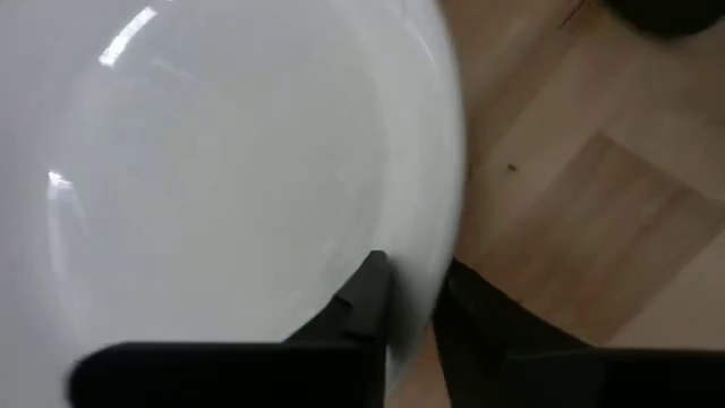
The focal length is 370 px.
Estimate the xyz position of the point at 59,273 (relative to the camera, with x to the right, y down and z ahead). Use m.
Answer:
(-0.131, 0.028, 0.155)

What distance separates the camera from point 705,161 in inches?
4.15

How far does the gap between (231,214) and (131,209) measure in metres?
0.048

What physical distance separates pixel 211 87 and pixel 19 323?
0.412ft

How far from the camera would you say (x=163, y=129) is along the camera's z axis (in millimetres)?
147

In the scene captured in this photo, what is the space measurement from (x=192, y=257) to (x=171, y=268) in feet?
0.034

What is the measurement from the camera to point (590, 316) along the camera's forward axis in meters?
0.110

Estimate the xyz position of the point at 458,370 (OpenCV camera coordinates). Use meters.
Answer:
(0.019, 0.034, 0.076)

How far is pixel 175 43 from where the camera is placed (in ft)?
0.479

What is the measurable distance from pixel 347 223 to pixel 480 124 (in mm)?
59

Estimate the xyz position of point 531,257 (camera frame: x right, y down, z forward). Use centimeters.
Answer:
(5.4, 1.6, 11.8)

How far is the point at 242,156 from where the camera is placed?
0.450 ft

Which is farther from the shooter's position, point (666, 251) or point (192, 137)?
point (192, 137)

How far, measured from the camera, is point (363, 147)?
123mm

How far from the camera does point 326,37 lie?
12.5cm

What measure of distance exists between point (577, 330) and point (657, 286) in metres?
0.026

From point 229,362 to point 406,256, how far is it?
7.2 cm

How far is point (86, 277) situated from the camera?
153mm

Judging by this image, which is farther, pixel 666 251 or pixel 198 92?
pixel 198 92

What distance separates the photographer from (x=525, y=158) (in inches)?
4.82
